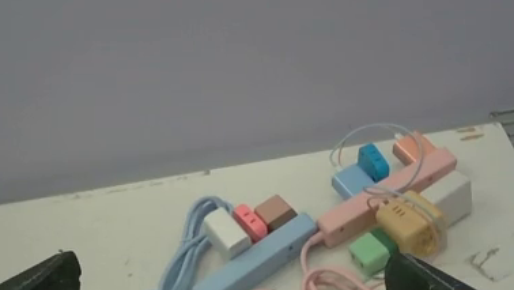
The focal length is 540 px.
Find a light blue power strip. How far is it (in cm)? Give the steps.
Location: (278, 248)
Edges: (247, 251), (265, 278)
Size in the image = √((265 - 247)² + (278 - 251)²) = 32 px
Physical size ≈ 4.1 cm
Distance from the camera = focal length × physical size / size in the image = 540 × 4.1 / 32 = 69.2 cm
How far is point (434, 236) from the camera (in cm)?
59.2
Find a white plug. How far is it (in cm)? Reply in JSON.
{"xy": [230, 240], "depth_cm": 62.5}
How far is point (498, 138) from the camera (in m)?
0.745
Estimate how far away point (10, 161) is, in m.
0.938
